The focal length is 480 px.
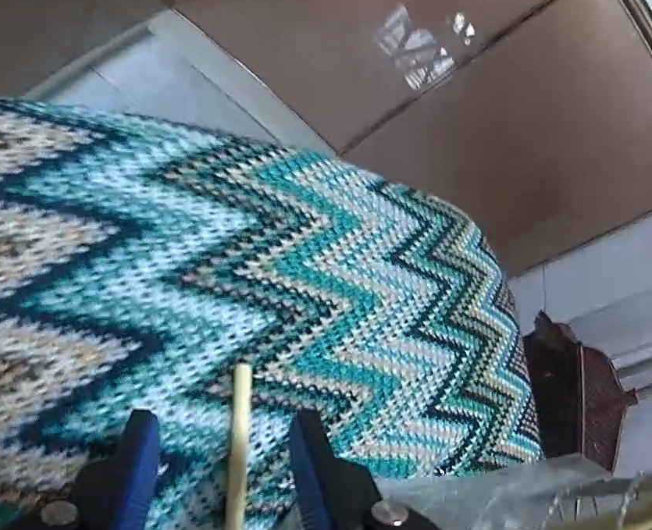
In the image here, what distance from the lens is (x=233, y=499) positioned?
142 mm

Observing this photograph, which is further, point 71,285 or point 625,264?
point 625,264

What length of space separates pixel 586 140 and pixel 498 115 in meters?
0.172

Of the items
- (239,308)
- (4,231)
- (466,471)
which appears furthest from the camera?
(466,471)

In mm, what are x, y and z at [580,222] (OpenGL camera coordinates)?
(520, 92, -872)

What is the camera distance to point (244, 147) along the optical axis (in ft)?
0.666

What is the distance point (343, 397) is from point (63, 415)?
0.376 feet

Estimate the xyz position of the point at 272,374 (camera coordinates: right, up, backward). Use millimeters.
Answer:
(-19, -40, -174)

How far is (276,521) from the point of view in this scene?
15.3cm

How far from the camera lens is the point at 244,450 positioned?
0.494 feet

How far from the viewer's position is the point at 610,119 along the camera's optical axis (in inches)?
27.80

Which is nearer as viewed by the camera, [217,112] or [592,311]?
[592,311]

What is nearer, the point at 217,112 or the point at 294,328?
the point at 294,328

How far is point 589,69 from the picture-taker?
66.4 centimetres

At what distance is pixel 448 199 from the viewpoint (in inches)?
36.79

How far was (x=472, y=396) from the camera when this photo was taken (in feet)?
0.871

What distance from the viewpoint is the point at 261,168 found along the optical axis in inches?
8.01

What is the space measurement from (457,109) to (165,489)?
2.635 ft

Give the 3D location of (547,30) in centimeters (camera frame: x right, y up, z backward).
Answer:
(37.2, 37.1, -64.4)

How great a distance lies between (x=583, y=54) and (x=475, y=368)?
25.40 inches

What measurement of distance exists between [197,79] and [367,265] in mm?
808

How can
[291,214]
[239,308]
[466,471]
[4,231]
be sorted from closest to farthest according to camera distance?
1. [4,231]
2. [239,308]
3. [291,214]
4. [466,471]
